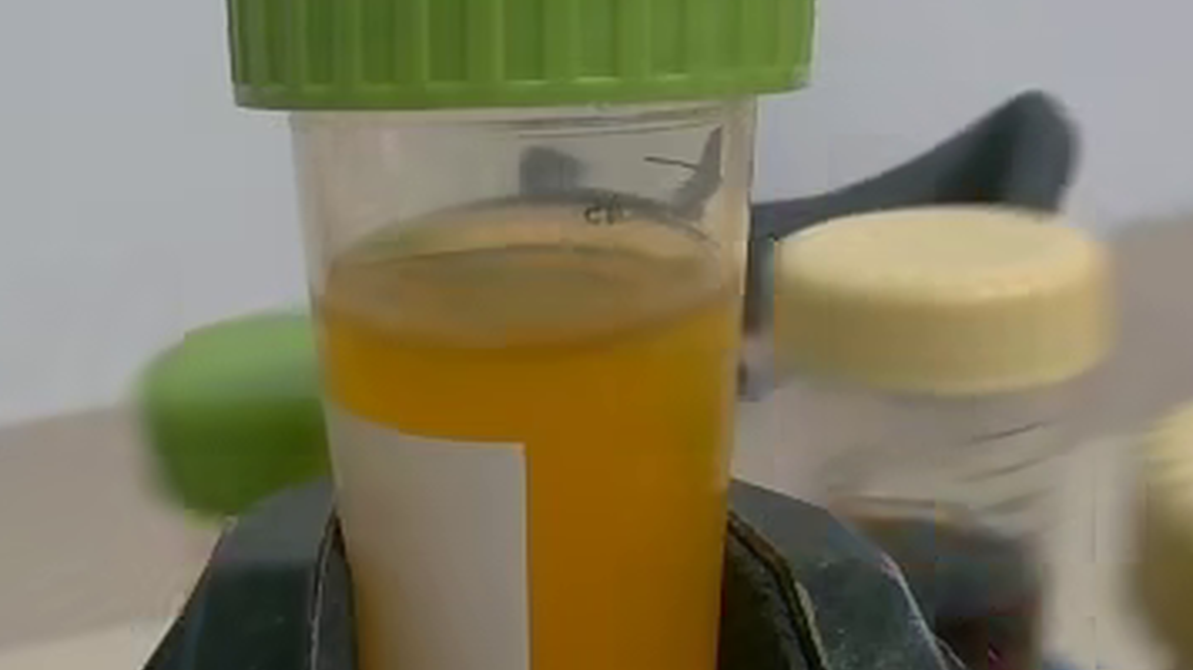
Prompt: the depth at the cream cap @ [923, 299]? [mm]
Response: 139 millimetres.

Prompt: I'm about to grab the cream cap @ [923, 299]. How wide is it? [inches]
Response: 1.4 inches.

